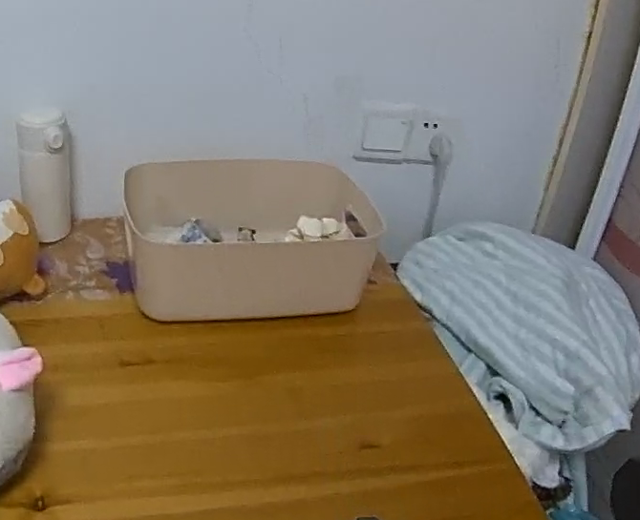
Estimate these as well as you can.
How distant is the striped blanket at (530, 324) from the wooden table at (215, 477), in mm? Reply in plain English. The striped blanket at (530, 324) lies at a distance from the wooden table at (215, 477) of about 479 mm.
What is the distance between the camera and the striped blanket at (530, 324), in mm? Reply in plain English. From the lens, the striped blanket at (530, 324) is about 895 mm away.
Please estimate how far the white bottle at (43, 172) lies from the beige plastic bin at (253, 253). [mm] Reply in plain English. The 3D distance between the white bottle at (43, 172) and the beige plastic bin at (253, 253) comes to 308 mm.
